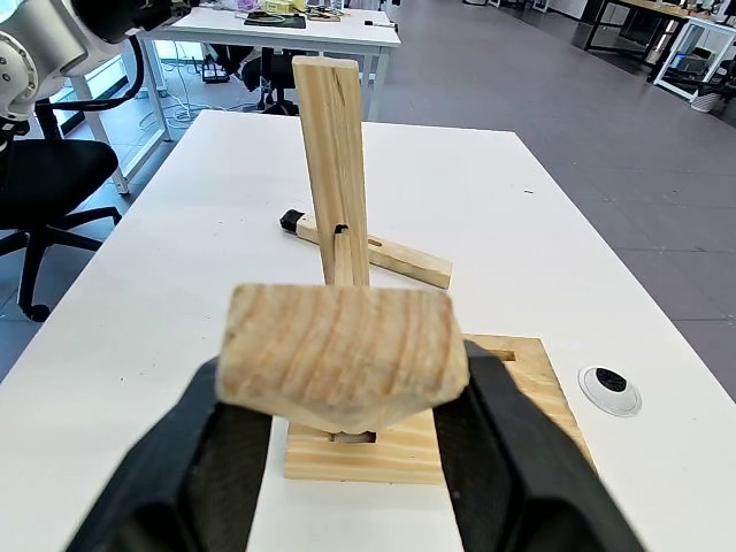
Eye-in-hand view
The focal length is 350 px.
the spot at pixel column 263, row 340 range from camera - 2.5 in
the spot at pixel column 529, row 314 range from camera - 14.7 in
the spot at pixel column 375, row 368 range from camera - 2.5 in
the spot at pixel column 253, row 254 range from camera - 16.3 in
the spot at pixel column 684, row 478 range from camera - 10.3 in
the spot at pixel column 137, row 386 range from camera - 11.5 in
